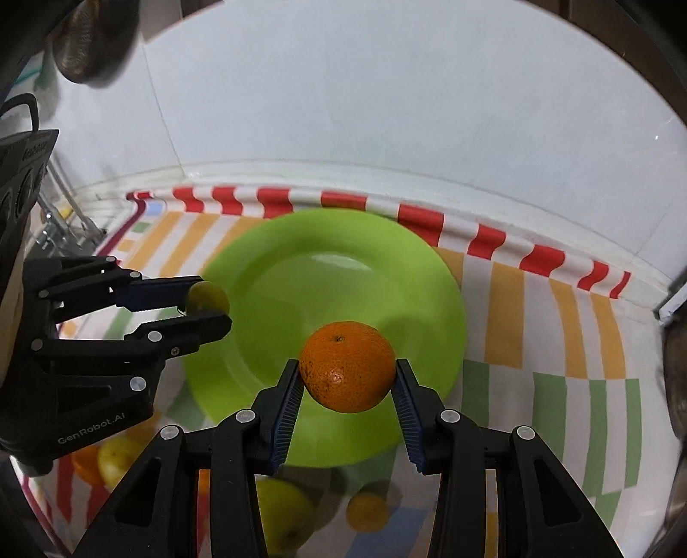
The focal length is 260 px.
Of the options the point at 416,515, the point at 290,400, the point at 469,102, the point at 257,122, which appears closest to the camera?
the point at 290,400

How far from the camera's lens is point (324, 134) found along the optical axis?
0.204 meters

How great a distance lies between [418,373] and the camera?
16.5 centimetres

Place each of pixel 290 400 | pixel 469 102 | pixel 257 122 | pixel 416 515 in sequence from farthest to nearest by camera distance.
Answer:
pixel 257 122 → pixel 469 102 → pixel 416 515 → pixel 290 400

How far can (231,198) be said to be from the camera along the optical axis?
26.2 centimetres

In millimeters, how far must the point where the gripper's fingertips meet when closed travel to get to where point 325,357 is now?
33

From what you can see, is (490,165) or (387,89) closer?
(387,89)

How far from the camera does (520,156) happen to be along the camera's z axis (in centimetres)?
16.5

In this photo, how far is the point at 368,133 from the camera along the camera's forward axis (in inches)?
7.64

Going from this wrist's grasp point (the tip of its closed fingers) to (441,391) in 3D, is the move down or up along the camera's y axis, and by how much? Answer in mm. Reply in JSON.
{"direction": "down", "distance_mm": 25}

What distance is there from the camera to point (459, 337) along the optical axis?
0.563 feet

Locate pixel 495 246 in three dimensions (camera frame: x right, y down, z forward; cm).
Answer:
(13.9, -4.6, 21.9)

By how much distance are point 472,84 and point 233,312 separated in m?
0.260

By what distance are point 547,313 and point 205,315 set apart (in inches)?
10.87

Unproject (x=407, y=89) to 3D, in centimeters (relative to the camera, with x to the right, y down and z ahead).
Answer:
(4.5, -15.6, 15.2)

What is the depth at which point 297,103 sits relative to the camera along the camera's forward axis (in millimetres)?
182

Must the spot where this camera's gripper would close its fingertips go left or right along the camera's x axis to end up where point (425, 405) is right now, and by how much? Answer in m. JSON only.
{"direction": "right", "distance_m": 0.025}

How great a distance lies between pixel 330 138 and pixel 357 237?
9.5cm

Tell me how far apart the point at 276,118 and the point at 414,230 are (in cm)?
16.9

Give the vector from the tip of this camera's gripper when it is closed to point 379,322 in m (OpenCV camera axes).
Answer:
(0.023, -0.016, 0.067)

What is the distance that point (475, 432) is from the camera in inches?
2.52

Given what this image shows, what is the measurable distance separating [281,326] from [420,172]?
0.177 meters

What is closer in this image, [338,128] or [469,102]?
[469,102]

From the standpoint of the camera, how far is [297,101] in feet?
0.590

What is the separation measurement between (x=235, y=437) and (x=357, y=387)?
0.161 ft

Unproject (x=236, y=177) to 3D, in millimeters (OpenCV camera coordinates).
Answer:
(-125, -133, 259)

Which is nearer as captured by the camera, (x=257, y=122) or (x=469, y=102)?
(x=469, y=102)
